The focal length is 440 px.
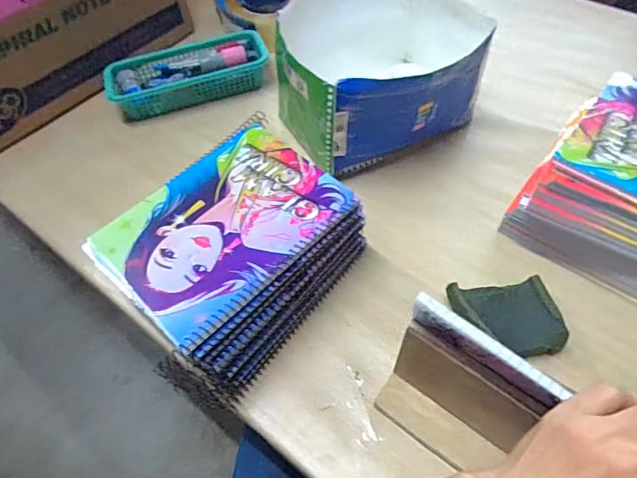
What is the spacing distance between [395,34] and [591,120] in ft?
1.11

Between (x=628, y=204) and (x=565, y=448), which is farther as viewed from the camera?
(x=628, y=204)

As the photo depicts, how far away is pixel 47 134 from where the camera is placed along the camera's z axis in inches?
24.42

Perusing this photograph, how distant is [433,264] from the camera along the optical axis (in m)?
0.48

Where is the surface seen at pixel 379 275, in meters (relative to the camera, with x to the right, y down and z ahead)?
(0.065, 0.039, 0.471)

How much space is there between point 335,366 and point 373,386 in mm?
39

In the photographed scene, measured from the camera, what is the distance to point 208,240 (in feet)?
1.25

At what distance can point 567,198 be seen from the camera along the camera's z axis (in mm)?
398

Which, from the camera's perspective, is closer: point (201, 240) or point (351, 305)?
point (201, 240)

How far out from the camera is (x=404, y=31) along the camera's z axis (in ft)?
2.12

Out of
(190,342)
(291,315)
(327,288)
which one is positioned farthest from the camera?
(327,288)

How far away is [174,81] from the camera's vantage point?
0.64 m

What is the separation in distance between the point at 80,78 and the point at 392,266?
1.759 feet

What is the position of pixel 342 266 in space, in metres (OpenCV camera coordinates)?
(0.025, 0.028, 0.458)

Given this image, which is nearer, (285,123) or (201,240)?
(201,240)

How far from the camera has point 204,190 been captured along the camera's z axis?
411 millimetres

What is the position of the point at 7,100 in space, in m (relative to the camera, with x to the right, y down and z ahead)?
(-0.423, -0.189, 0.598)

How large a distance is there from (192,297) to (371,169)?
31.4 cm

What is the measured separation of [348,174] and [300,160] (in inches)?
5.63

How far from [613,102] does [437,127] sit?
0.18 m

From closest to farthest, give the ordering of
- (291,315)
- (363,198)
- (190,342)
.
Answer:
(190,342)
(291,315)
(363,198)

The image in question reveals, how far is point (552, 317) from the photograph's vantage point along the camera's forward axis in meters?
0.41

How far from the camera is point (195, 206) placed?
0.40 m
